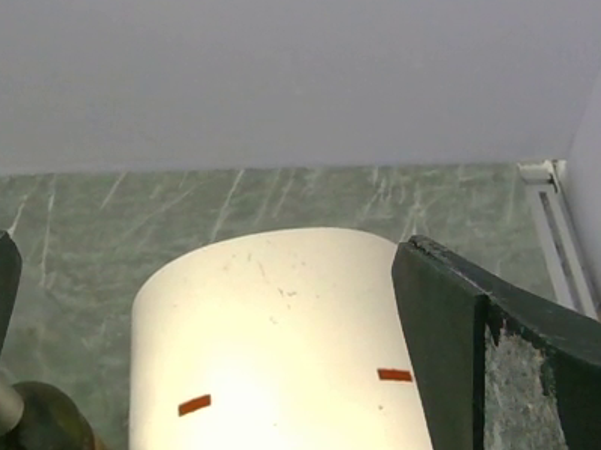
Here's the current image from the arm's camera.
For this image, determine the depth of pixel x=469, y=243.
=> 73.1 centimeters
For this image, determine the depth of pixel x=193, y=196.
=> 78.2 centimeters
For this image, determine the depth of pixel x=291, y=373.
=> 37.5 centimeters
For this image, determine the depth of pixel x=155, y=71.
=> 69.4 centimeters
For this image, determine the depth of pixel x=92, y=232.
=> 75.4 centimeters
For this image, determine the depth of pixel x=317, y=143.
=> 78.3 centimeters
